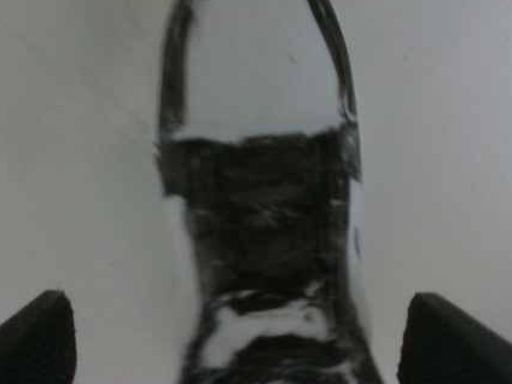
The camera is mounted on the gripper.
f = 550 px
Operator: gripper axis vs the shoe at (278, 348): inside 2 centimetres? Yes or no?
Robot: Yes
